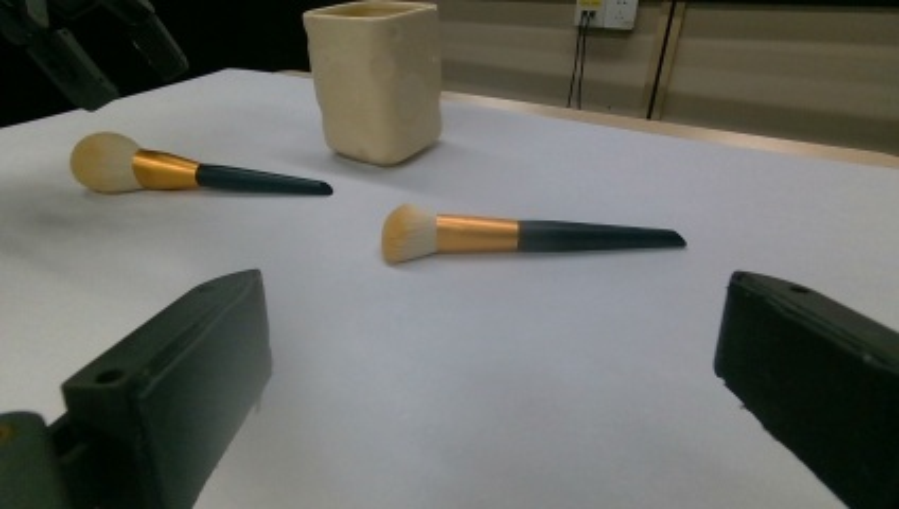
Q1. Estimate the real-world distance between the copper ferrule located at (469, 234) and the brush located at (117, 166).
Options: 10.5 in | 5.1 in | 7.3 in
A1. 10.5 in

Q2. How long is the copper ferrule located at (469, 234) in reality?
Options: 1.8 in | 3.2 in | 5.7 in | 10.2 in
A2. 1.8 in

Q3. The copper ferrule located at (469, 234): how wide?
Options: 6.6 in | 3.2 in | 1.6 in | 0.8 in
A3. 0.8 in

